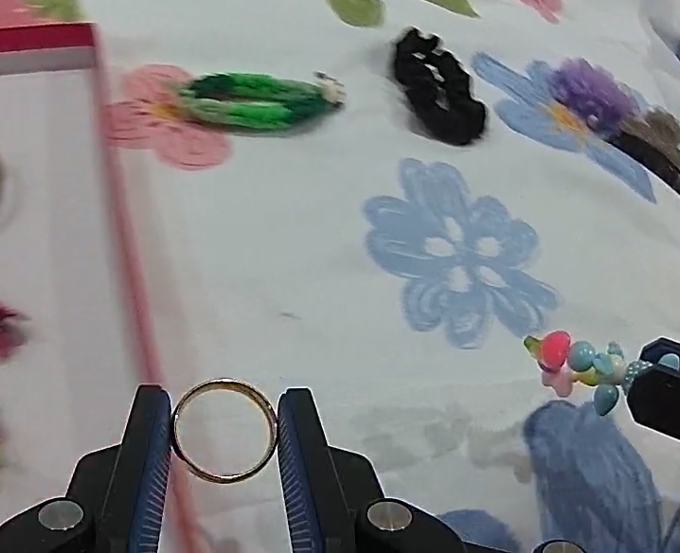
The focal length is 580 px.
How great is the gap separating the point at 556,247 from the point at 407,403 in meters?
0.150

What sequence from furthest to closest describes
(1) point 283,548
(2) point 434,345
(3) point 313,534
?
(2) point 434,345 > (1) point 283,548 > (3) point 313,534

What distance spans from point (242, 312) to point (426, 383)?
8.0cm

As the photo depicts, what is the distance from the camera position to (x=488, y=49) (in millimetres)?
453

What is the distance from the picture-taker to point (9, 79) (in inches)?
10.33

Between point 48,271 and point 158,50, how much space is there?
16.2 centimetres

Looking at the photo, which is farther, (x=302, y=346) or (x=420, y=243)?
(x=420, y=243)

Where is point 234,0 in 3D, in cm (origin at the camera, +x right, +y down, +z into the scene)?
(-6.4, -18.2, 35.1)

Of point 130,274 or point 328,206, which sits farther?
point 328,206

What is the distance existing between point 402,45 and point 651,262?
213mm

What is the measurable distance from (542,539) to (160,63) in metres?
0.295

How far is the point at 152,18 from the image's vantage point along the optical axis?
0.316 metres

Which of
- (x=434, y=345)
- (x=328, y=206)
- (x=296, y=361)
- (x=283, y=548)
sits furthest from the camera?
(x=328, y=206)

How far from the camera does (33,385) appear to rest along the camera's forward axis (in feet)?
0.576

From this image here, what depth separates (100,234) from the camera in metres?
0.223

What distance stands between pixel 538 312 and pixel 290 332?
0.439ft

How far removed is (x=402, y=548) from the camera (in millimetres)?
77

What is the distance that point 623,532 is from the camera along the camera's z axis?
0.213m

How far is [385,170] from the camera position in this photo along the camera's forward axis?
0.304 meters

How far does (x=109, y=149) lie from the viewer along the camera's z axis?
0.241m

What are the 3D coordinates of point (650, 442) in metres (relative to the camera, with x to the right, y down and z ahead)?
(0.156, 0.080, 0.252)

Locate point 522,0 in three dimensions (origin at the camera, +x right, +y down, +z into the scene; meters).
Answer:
(0.208, -0.288, 0.558)

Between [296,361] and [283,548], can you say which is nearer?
[283,548]
